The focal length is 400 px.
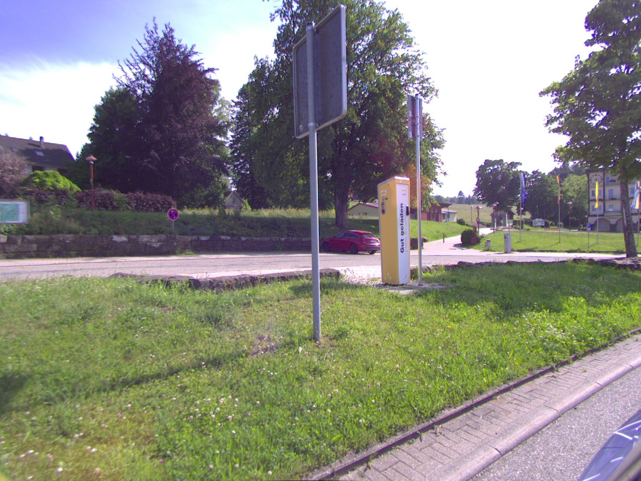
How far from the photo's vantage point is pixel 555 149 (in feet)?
54.3

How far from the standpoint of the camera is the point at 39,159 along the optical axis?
6580 cm

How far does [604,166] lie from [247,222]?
67.8 ft

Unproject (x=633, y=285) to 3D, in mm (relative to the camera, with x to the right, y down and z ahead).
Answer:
(6886, 951, 8994)

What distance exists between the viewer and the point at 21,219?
605 inches

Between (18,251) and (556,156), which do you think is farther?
(556,156)

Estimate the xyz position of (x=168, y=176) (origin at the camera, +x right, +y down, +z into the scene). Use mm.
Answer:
(-19088, -7804, 49318)

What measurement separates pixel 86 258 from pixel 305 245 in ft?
47.1

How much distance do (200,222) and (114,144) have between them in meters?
30.8

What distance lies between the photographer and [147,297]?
186 inches

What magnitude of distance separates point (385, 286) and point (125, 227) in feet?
53.6

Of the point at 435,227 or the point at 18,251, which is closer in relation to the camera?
the point at 18,251

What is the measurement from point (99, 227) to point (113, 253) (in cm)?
170

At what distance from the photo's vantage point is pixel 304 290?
221 inches

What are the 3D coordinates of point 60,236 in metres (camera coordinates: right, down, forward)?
(-10.62, -0.15, 15.88)

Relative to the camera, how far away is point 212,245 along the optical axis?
23.4 m

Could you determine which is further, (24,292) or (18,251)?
(18,251)

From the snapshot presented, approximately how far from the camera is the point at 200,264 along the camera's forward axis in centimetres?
1428

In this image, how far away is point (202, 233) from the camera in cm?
2334

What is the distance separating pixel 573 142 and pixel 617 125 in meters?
1.63

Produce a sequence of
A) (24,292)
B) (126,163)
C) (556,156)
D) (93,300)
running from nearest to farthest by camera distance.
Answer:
1. (93,300)
2. (24,292)
3. (556,156)
4. (126,163)

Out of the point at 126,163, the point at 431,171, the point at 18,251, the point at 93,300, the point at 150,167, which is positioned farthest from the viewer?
the point at 126,163

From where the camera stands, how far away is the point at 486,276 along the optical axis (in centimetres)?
743
